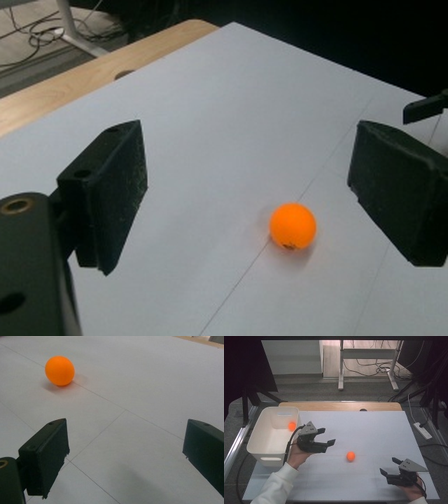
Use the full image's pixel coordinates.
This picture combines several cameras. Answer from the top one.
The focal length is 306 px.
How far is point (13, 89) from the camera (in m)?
1.49
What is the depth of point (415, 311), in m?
0.24
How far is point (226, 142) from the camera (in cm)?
36.0
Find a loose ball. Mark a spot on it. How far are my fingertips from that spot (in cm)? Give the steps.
Where the fingertips would meet: at (242, 154), depth: about 10.8 cm
Loose ball: at (292, 225), depth: about 24.9 cm
Ahead = object depth - fingertip depth = 24.9 - 10.8 = 14.1 cm
Right of the fingertips: about 4.8 cm
Down from the fingertips: about 5.2 cm
Distance = sqrt(ahead^2 + right^2 + down^2) = sqrt(14.1^2 + 4.8^2 + 5.2^2) = 15.8 cm
